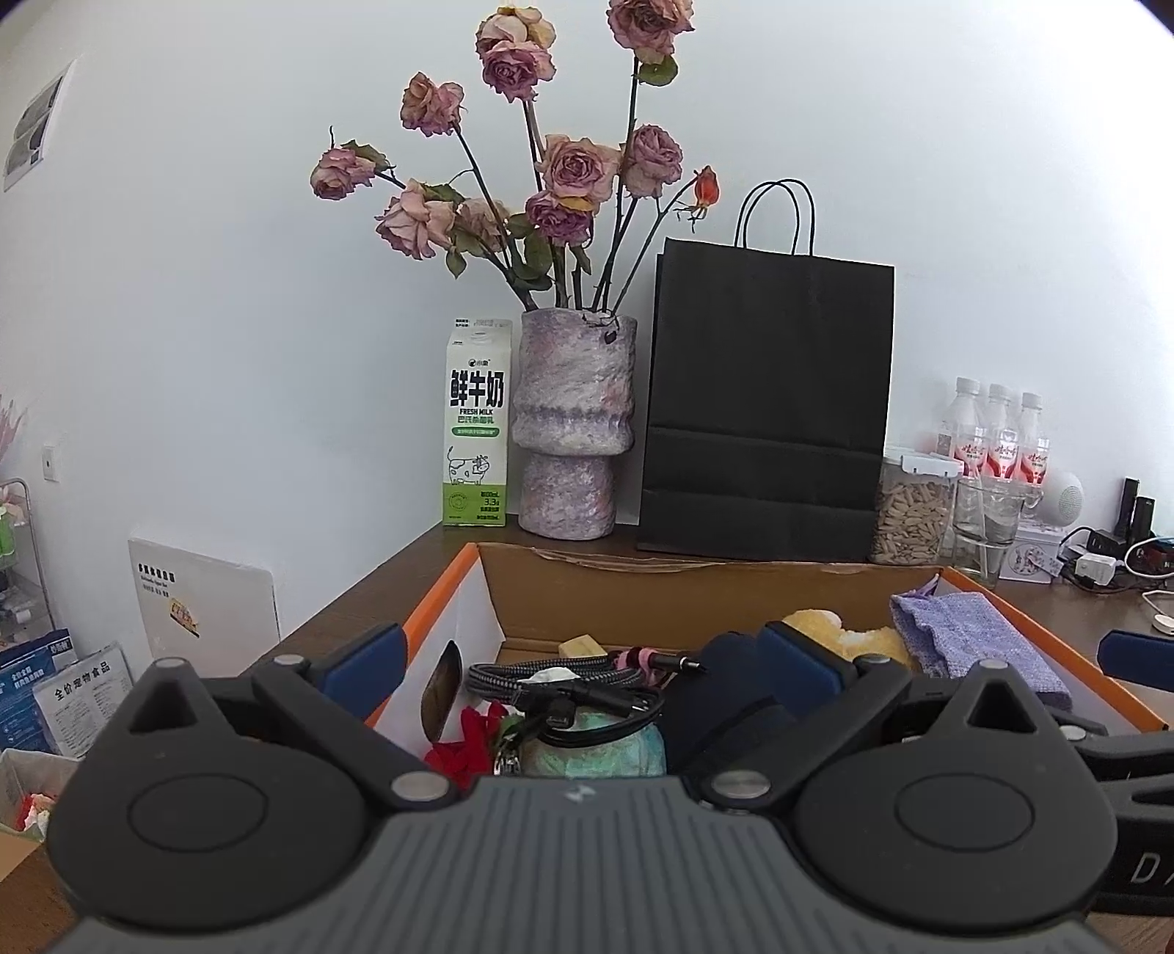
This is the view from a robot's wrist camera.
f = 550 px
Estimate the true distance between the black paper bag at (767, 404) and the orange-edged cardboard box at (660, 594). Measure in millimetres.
approximately 284 millimetres

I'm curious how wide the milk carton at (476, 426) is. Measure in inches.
approximately 2.7 inches

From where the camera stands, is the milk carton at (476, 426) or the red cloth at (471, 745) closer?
the red cloth

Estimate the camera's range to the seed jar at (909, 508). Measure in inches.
approximately 20.8 inches

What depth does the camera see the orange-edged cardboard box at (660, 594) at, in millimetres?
approximately 334 millimetres

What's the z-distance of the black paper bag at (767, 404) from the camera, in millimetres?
approximately 531 millimetres

